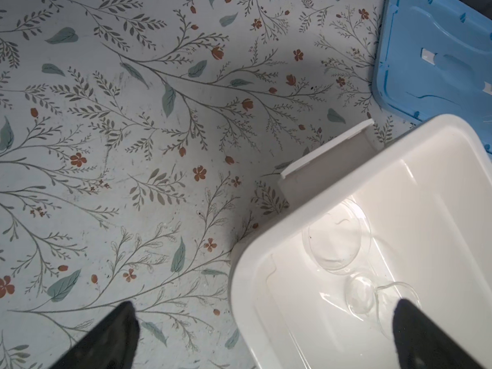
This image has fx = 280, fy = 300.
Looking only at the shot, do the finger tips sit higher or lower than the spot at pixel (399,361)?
The finger tips are higher in the shot.
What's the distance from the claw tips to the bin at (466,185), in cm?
Estimated at 23.4 cm.
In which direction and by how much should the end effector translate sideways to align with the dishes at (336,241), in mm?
I'd say 99 mm to the right.
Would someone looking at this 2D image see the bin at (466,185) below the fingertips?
No.
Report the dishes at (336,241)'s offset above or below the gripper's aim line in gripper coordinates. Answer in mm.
It's 167 mm down.
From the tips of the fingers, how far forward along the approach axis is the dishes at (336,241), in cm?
About 21.9 cm.
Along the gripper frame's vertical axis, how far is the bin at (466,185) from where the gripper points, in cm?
Move the gripper 4.0 cm down.
